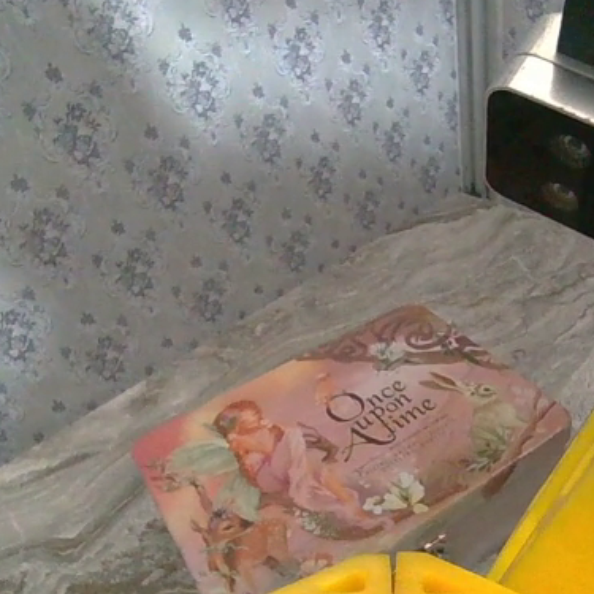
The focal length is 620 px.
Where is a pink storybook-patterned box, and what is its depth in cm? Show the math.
Position in the image: (392, 439)
Endpoints: (184, 559), (537, 390)
Apparent size = sqrt((537 - 184)^2 + (559 - 390)^2) = 391 px
Actual size: about 24.2 cm
Depth = focal length * actual size / apparent size = 620 * 24.2 / 391 = 38.4 cm
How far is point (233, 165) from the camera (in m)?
0.607
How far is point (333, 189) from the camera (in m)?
0.709
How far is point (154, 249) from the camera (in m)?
0.580
